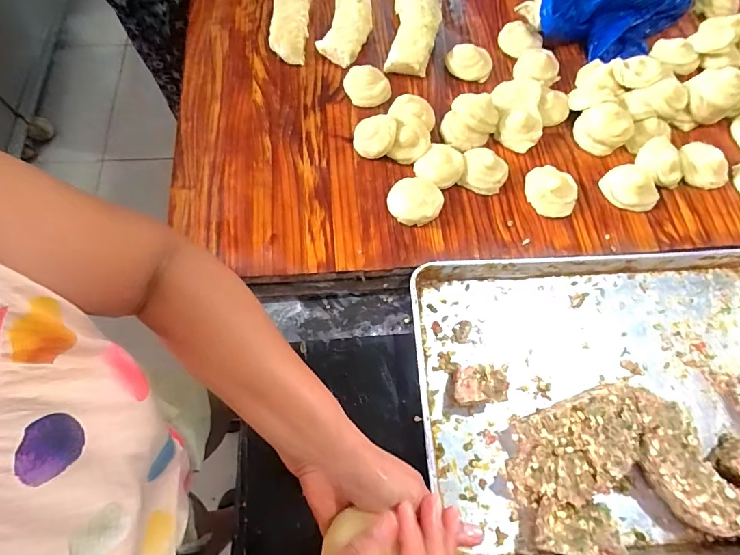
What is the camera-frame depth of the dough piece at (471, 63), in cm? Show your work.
Opposite edges: (444, 63), (493, 63)
Physical span across the line of sight ~ 9.0 cm
Apparent span = 493 - 444 = 49 px
Focal length ~ 420 px
Distance from the camera = focal length * physical span / apparent span = 420 * 9.0 / 49 = 77.1 cm
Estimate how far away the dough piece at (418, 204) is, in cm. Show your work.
Opposite edges: (386, 200), (444, 200)
Physical span across the line of sight ~ 9.1 cm
Apparent span = 444 - 386 = 58 px
Distance from the camera = focal length * physical span / apparent span = 420 * 9.1 / 58 = 65.9 cm
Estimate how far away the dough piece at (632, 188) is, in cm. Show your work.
Opposite edges: (599, 188), (656, 188)
Physical span across the line of sight ~ 9.4 cm
Apparent span = 656 - 599 = 57 px
Distance from the camera = focal length * physical span / apparent span = 420 * 9.4 / 57 = 69.3 cm
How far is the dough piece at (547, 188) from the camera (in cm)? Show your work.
Opposite edges: (524, 191), (578, 191)
Physical span across the line of sight ~ 8.7 cm
Apparent span = 578 - 524 = 54 px
Distance from the camera = focal length * physical span / apparent span = 420 * 8.7 / 54 = 67.7 cm
